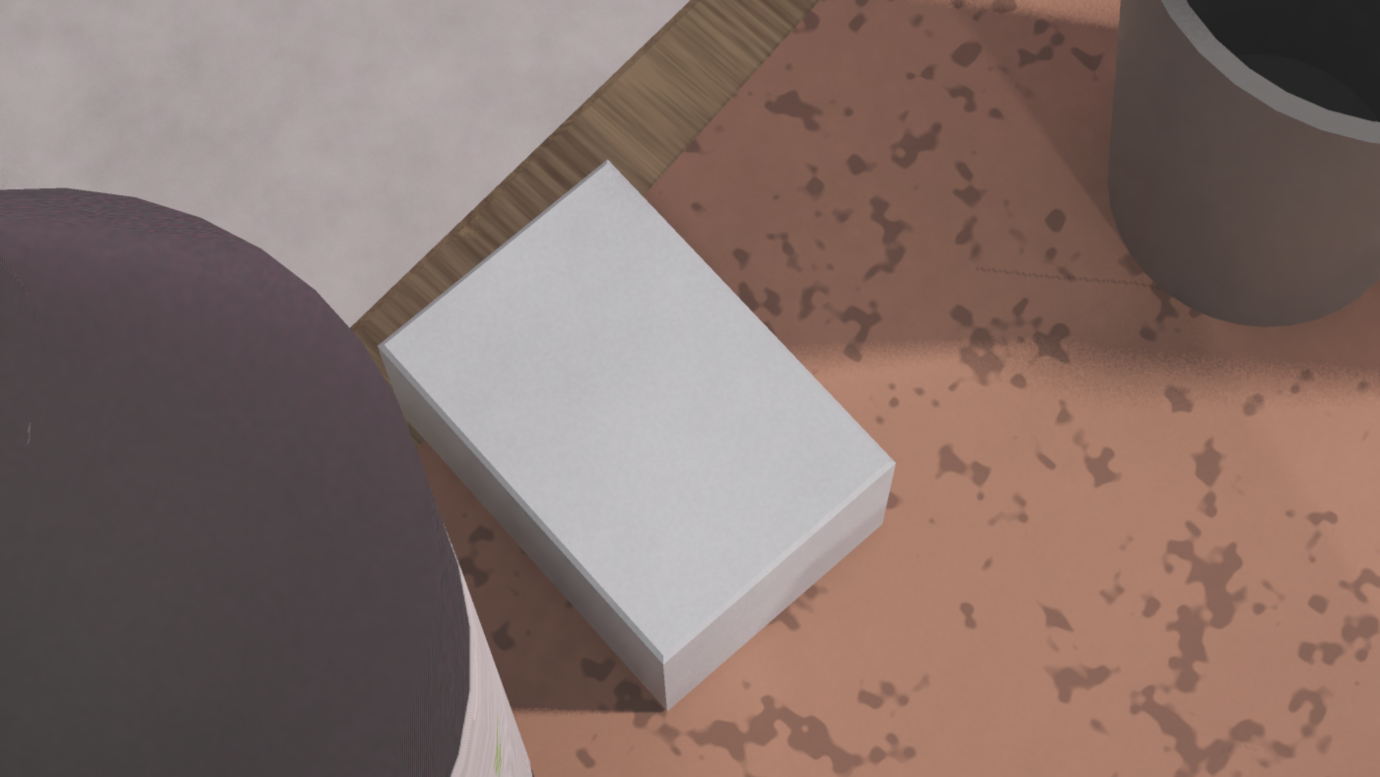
Tell me the distance between the camera and the box near (638, 432). (in inches) No need to be exact. Number only. 16
Report the depth value at the spot at pixel (1094, 311). (in inches) No need to be exact. Number only. 17
What depth does the camera see the spot at pixel (909, 685) at (inches)? No need to be exact. Number only. 17
What's the straight distance from the box near (638, 432) over to the spot at pixel (603, 286) (inches)? No need to be exact. Number only. 1
What's the depth to the spot at pixel (603, 286) (inches)? No need to be exact. Number only. 16
Work out how far the spot at pixel (539, 375) is from the spot at pixel (366, 199). (in inches) No need to be exact. Number only. 40
